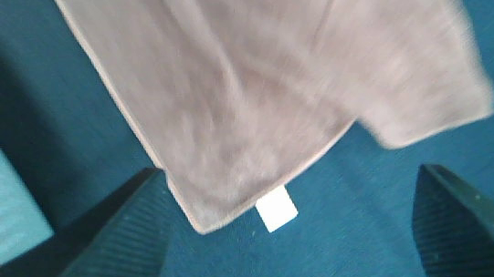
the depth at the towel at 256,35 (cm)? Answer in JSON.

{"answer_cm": 41.7}

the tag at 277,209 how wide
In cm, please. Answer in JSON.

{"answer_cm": 3.2}

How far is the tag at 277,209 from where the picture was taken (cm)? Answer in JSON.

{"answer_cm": 40.8}

